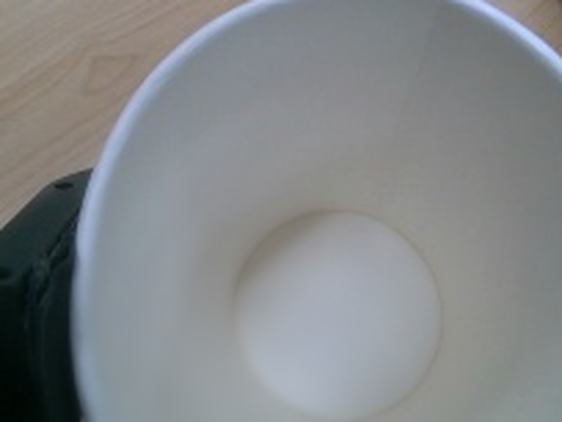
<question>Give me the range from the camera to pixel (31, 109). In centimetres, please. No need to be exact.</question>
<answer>Along the camera's viewing axis, pixel (31, 109) is 19 centimetres out.</answer>
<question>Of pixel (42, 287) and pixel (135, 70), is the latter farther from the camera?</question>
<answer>Yep</answer>
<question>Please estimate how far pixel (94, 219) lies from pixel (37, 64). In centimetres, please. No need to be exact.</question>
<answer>Measured in 3D, the distance from pixel (94, 219) to pixel (37, 64) is 14 centimetres.</answer>
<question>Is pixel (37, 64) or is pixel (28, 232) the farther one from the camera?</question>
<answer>Of the pair pixel (37, 64) and pixel (28, 232), the one farther out is pixel (37, 64).</answer>
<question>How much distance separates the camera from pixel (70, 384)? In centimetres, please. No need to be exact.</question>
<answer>The camera sees pixel (70, 384) at a depth of 8 centimetres.</answer>
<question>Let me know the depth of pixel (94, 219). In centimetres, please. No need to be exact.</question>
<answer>Relative to the camera, pixel (94, 219) sits at a depth of 8 centimetres.</answer>
